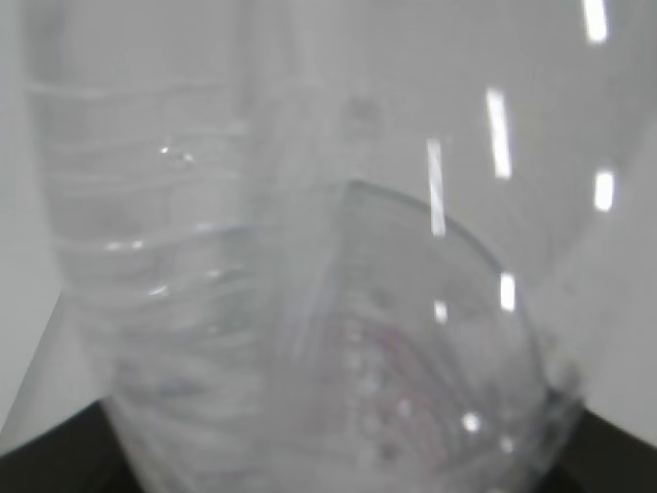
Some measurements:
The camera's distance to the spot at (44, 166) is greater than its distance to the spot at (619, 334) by 7.3 centimeters.
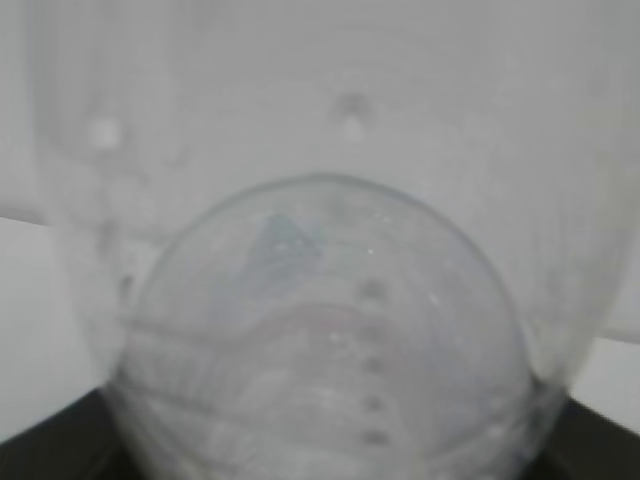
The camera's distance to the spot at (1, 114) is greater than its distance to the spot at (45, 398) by 11.9 centimeters.
